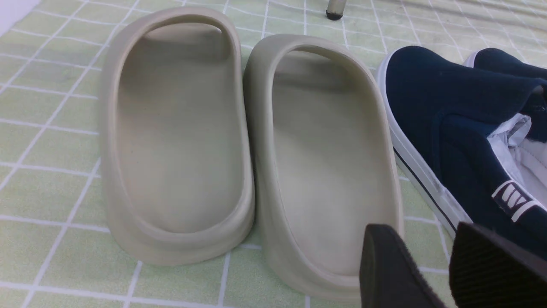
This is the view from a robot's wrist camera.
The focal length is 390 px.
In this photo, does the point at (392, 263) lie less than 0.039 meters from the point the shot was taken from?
No.
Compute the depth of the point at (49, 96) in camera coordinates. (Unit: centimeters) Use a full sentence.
Relative to the camera, the point at (49, 96) sits at a depth of 30.8 centimeters.
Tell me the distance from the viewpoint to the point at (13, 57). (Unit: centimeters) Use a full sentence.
Along the camera's viewing axis, the point at (13, 57) is 33.4 centimeters out.
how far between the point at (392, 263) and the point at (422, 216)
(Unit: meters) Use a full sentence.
The 3D distance between the point at (392, 263) and the point at (422, 216) comes to 0.216 meters.
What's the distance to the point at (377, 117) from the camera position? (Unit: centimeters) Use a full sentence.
Relative to the camera, the point at (377, 117) sits at a depth of 27.7 centimeters.
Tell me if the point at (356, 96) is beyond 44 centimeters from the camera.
No.
